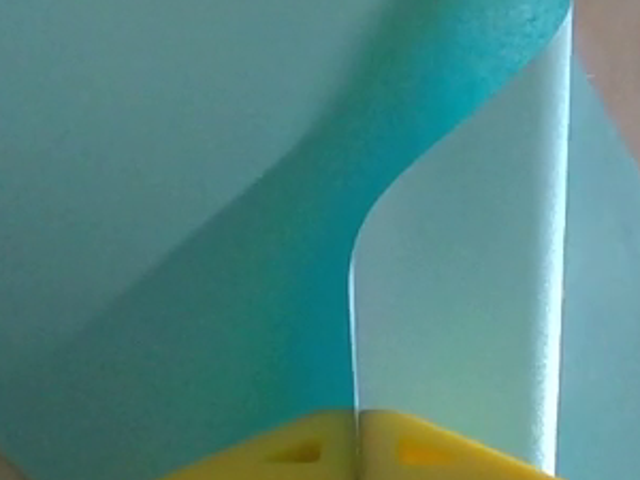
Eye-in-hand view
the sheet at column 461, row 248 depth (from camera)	5 inches.
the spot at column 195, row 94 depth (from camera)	4 inches.
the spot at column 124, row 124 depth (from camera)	4 inches.
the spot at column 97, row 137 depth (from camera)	4 inches.
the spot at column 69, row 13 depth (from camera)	3 inches.
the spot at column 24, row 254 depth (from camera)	3 inches.
